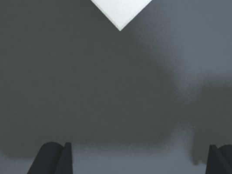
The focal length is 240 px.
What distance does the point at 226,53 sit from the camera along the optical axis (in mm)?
106

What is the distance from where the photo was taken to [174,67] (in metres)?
0.108

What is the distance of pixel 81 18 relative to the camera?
102mm

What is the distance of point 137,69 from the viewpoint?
108 mm

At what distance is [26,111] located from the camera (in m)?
0.115

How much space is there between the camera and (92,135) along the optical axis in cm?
11.8

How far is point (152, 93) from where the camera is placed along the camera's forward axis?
11.2 cm

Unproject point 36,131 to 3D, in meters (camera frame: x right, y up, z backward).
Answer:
(-0.039, -0.022, -0.118)

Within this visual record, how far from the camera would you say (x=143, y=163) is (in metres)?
0.123

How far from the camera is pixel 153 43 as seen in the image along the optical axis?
0.344ft
